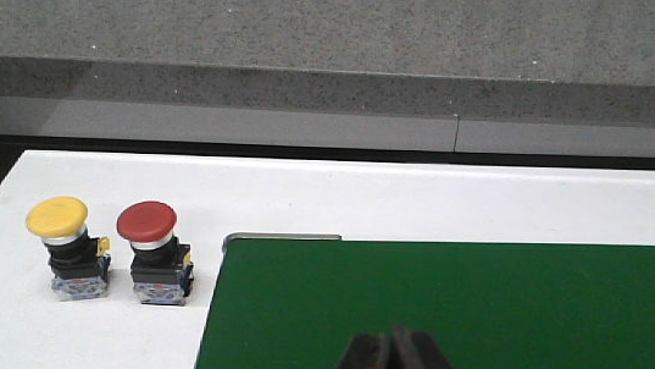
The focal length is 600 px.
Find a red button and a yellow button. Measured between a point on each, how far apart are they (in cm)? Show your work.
Red button: at (145, 221), depth ≈ 40.6 cm
Yellow button: at (56, 218), depth ≈ 40.5 cm
Gap in the image plane ≈ 5.9 cm
Depth gap = 40.6 - 40.5 = 0.1 cm
Straight-line distance = sqrt(gap in the image plane^2 + depth gap^2) = sqrt(5.9^2 + 0.1^2) = 5.9 cm
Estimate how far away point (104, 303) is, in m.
0.448
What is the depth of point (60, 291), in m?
0.440
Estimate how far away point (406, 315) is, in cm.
36.3
